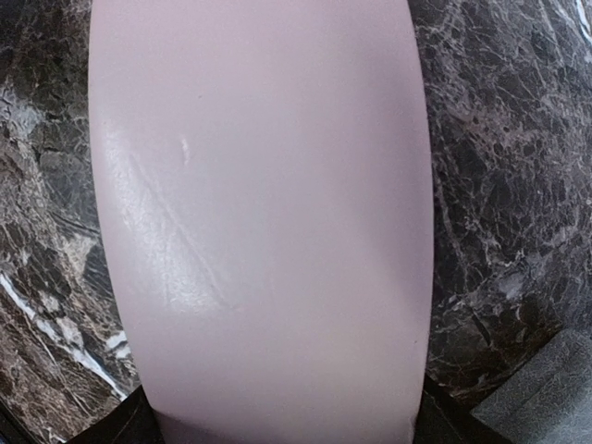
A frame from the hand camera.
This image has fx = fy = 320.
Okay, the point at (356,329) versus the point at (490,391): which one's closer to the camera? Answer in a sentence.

Of the point at (356,329) and the point at (490,391), the camera is closer to the point at (356,329).

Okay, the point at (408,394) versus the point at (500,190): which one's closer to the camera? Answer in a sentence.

Of the point at (408,394) and the point at (500,190), the camera is closer to the point at (408,394).

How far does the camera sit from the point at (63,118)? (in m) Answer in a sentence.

From the lens, the point at (63,118) is about 0.084 m away.

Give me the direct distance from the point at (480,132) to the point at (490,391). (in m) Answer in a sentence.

The distance of the point at (480,132) from the point at (490,391) is about 0.102 m.

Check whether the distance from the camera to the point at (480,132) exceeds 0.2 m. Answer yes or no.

No

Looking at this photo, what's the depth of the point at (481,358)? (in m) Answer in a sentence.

The distance from the camera to the point at (481,358) comes out to 0.096 m.

